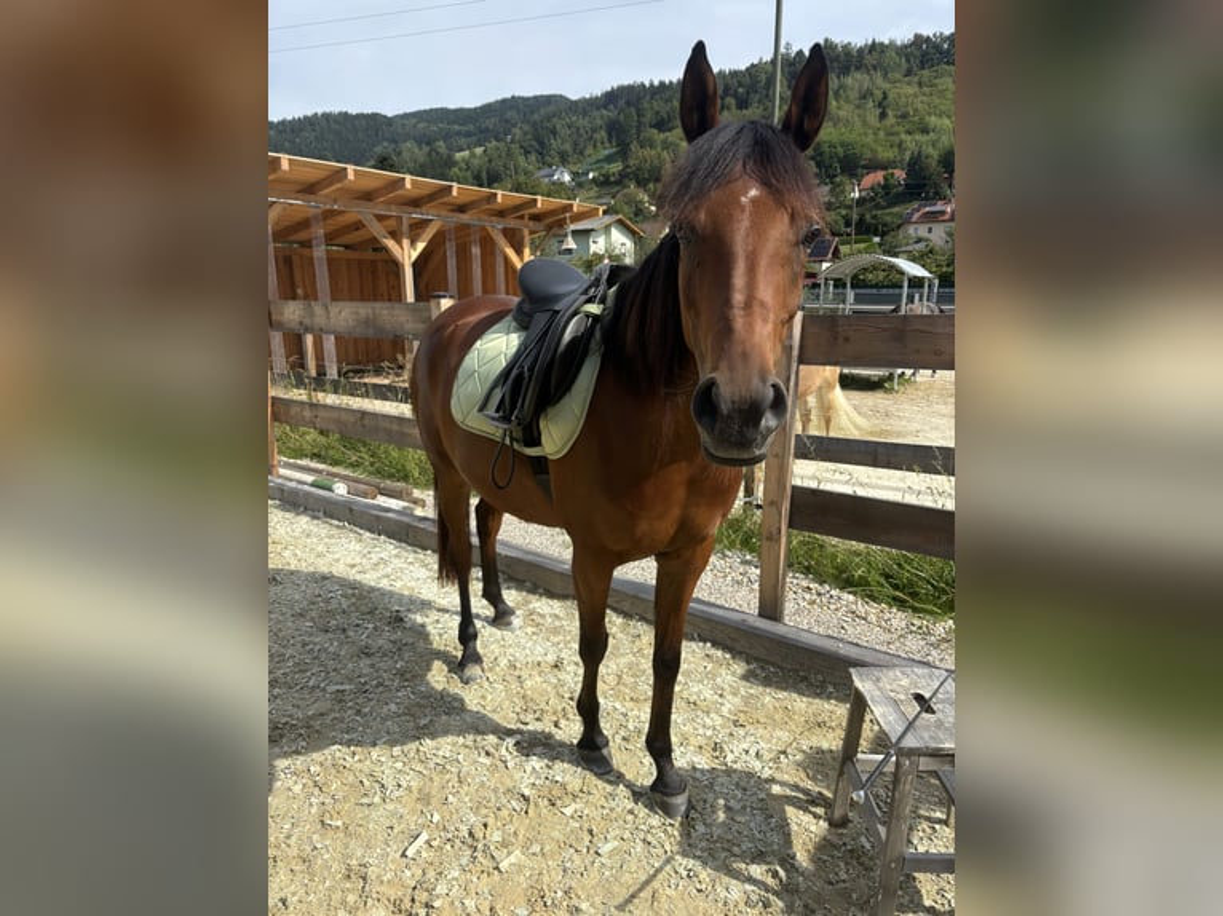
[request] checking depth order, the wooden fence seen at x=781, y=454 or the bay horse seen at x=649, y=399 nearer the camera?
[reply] The bay horse.
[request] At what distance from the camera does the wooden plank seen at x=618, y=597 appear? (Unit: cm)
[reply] 375 centimeters.
